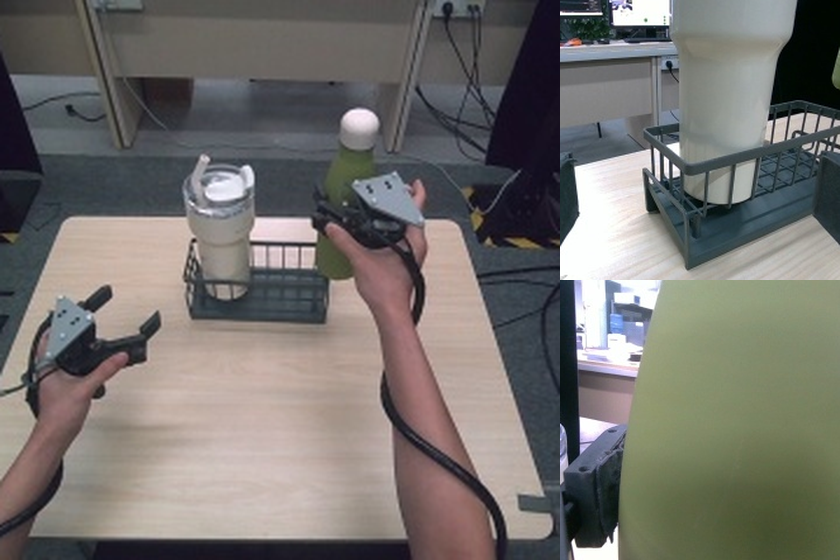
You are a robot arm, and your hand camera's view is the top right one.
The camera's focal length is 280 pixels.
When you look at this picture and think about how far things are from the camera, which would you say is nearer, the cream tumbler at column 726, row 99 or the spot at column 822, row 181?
spot at column 822, row 181
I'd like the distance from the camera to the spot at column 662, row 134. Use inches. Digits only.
11
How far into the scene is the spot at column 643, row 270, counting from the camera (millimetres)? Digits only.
237
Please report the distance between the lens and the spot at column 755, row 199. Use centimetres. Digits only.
30
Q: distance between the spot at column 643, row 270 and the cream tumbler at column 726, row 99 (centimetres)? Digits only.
16
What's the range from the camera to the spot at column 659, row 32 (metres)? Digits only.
1.99
